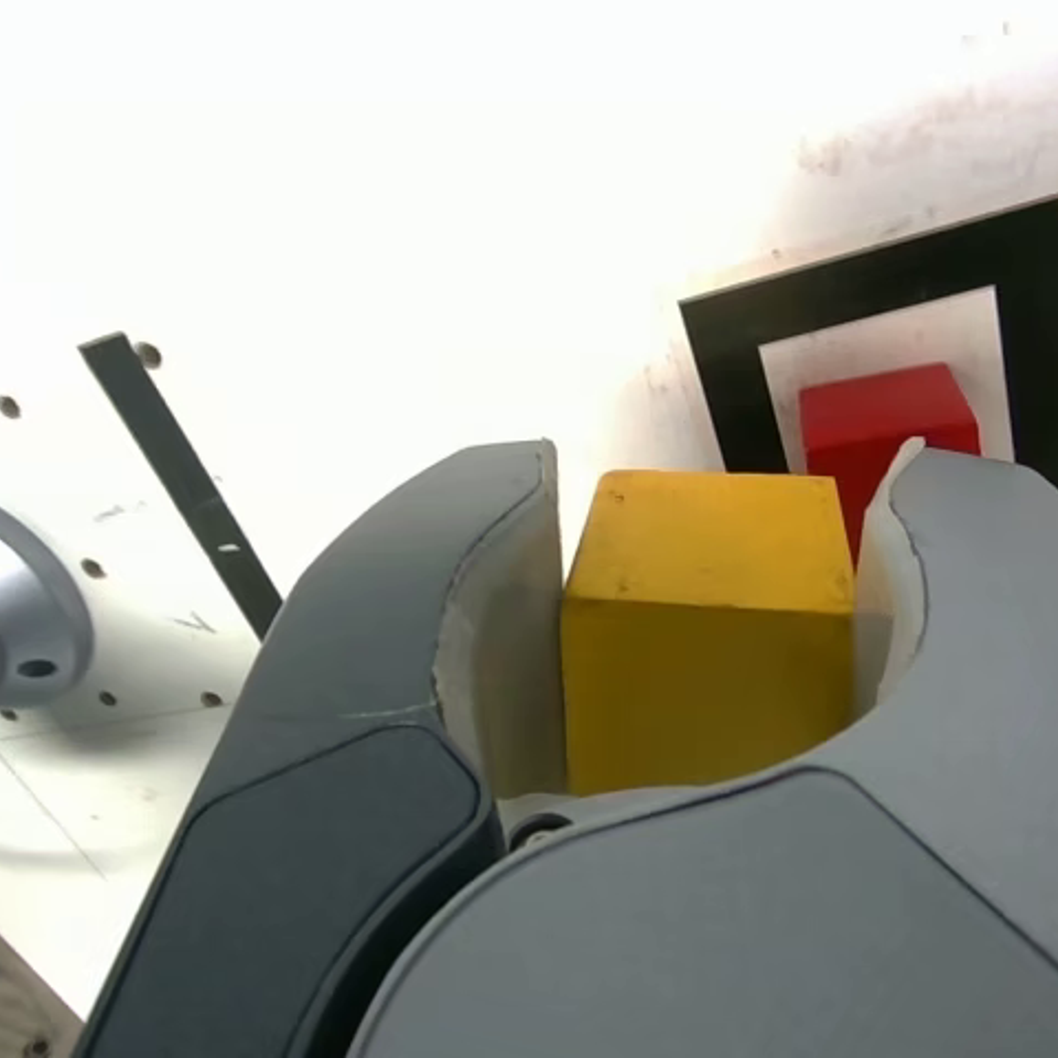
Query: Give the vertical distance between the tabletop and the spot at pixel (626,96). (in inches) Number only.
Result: 0.0
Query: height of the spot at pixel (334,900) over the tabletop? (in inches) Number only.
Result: 7.9
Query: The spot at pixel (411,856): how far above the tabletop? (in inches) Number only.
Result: 7.7
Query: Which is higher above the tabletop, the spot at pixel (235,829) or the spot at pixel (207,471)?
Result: spot at pixel (235,829)
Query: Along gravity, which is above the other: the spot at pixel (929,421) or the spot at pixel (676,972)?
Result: spot at pixel (676,972)
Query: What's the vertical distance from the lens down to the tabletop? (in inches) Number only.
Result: 9.3
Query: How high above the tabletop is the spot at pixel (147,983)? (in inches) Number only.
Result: 8.2
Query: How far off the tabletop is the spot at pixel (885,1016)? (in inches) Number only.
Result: 8.1
